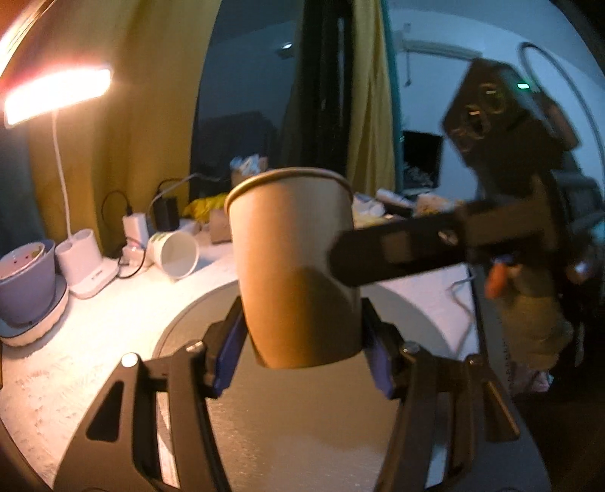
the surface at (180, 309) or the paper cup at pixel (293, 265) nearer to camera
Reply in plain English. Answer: Measured from the camera, the closer of the surface at (180, 309) and the paper cup at pixel (293, 265) is the paper cup at pixel (293, 265).
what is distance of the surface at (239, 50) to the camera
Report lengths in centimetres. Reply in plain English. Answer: In this image, the depth of the surface at (239, 50) is roughly 63.8 centimetres.
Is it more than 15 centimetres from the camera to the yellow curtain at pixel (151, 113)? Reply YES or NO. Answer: YES
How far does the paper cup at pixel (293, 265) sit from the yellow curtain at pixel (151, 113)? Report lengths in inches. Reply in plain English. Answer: The Euclidean distance from the yellow curtain at pixel (151, 113) to the paper cup at pixel (293, 265) measures 17.5 inches.
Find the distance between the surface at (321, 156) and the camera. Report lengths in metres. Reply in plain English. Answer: The surface at (321, 156) is at a depth of 1.152 metres.
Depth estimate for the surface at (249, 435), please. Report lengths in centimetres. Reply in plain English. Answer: The surface at (249, 435) lies at roughly 12.5 centimetres from the camera.
